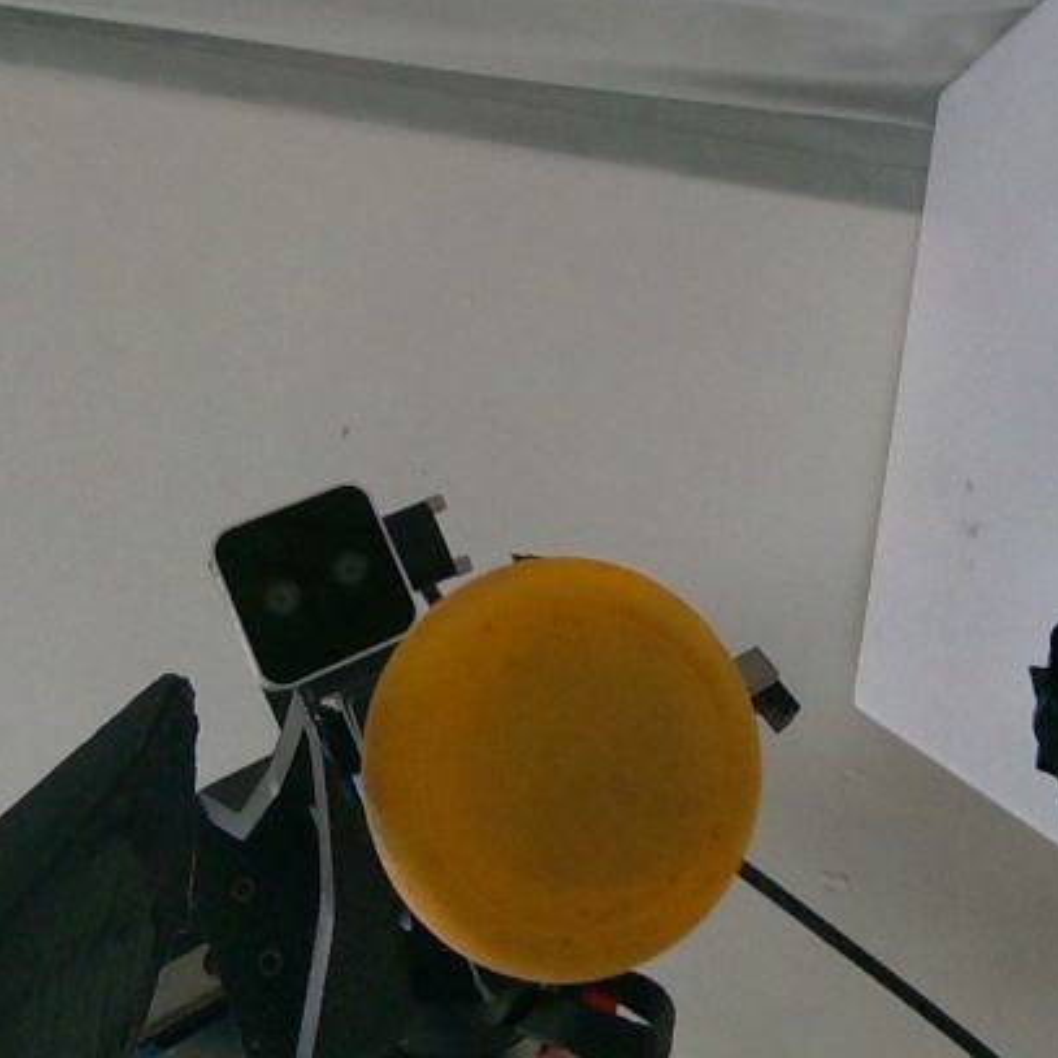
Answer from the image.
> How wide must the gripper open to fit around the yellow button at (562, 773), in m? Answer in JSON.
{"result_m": 0.037}
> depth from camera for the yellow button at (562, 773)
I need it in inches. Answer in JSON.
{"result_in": 3.7}
